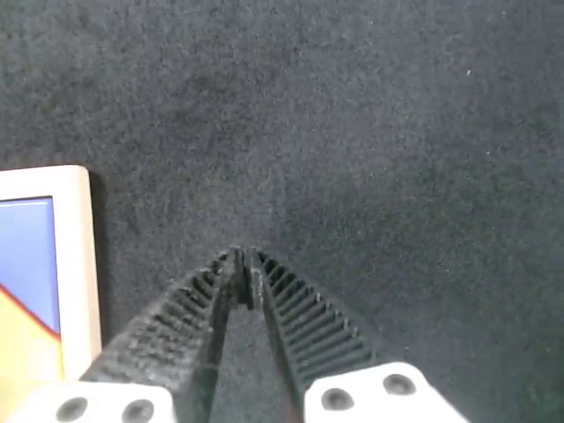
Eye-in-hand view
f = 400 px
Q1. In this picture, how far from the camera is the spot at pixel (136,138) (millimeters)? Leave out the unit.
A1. 153

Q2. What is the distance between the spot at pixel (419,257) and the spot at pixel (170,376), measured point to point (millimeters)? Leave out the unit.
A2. 103

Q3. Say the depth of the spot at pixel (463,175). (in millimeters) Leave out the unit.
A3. 151

